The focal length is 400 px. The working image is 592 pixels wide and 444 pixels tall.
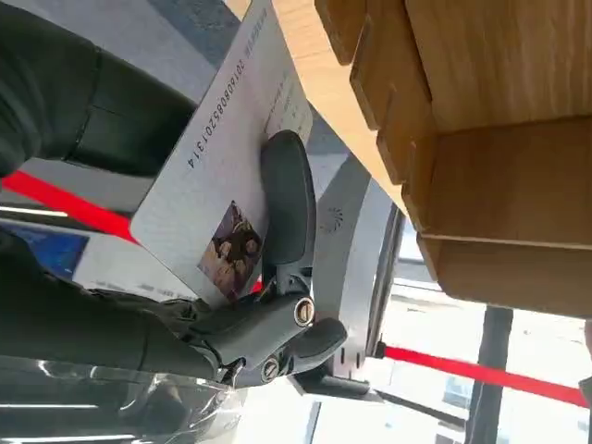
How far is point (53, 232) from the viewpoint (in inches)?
201.19

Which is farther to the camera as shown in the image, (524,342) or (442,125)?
(524,342)

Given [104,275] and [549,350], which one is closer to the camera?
[549,350]

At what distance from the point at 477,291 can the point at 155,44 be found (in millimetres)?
1704

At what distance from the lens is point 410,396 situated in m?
3.24

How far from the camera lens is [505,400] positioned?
292.1cm

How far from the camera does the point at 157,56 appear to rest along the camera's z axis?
164.1 centimetres

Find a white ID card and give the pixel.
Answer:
(207, 185)

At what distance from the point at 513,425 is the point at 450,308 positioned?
906 millimetres

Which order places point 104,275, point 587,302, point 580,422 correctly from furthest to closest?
point 104,275, point 580,422, point 587,302

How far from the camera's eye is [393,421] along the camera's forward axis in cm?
322.3

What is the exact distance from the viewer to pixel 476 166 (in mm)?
168

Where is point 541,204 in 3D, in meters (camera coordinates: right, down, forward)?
(0.087, -0.006, 0.146)

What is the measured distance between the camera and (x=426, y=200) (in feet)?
0.56

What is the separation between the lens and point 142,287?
12.275ft

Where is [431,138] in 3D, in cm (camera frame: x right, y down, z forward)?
(5.9, -3.7, 17.9)

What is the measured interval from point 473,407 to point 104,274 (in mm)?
3541

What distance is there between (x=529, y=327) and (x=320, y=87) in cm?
336.3
